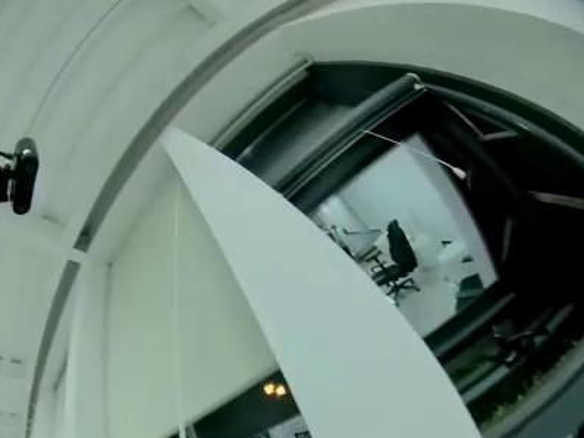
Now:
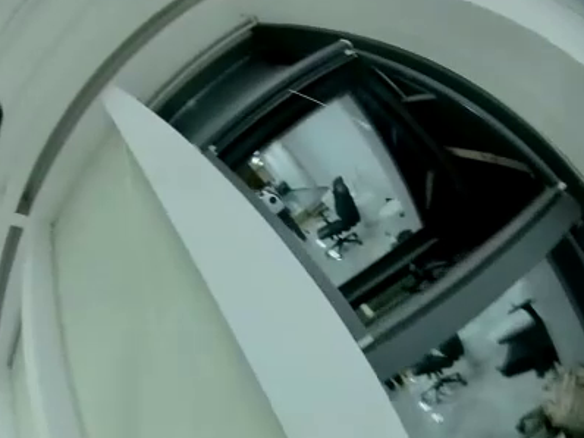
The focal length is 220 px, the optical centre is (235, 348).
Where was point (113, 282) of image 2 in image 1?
[164, 340]
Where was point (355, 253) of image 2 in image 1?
[413, 300]
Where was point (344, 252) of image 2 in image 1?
[400, 299]
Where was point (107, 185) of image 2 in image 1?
[165, 229]
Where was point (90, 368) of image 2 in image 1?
[129, 426]
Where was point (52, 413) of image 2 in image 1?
out of view
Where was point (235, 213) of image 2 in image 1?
[372, 320]
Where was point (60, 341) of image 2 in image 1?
[103, 385]
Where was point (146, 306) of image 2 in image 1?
[199, 379]
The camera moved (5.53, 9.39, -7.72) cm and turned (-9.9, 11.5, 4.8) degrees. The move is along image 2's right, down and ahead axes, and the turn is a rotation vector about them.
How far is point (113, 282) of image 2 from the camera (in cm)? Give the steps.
Same point in image 1: (164, 340)
Lens distortion: too large to triangulate
Depth by eye ≈ 55.8 cm
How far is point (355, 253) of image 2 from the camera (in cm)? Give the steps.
Same point in image 1: (413, 300)
Lens distortion: too large to triangulate
Depth by eye ≈ 286.8 cm
